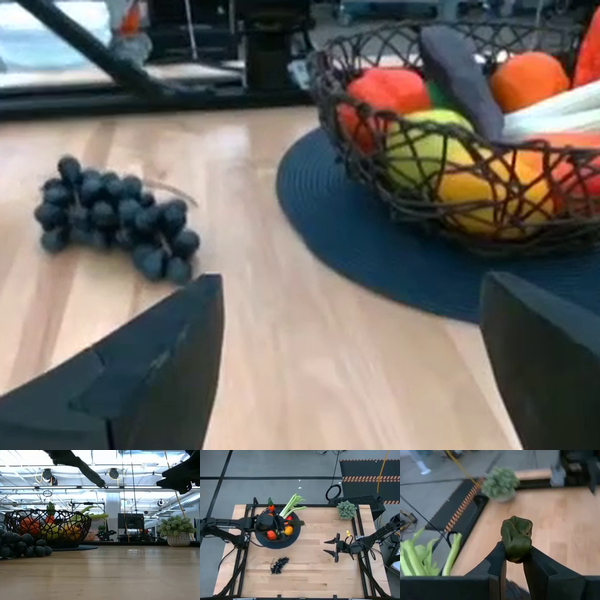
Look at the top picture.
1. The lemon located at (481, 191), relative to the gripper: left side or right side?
Right.
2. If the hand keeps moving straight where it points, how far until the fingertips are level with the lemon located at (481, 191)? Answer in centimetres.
23.9 cm or so.
